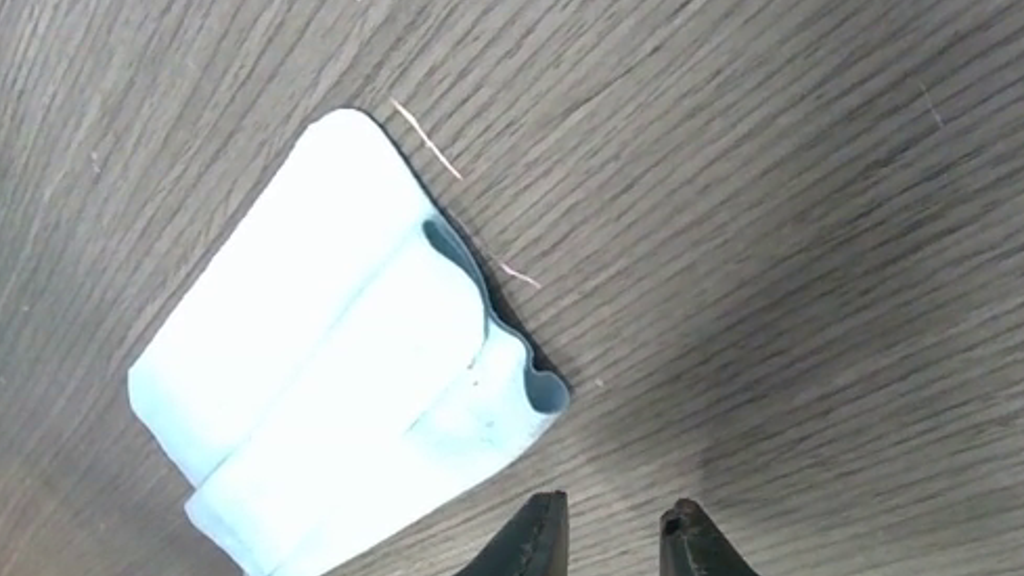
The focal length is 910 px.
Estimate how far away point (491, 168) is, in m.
0.143
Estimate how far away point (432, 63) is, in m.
0.139
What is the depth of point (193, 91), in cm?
16.9
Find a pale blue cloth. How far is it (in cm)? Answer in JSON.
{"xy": [344, 392], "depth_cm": 18.8}
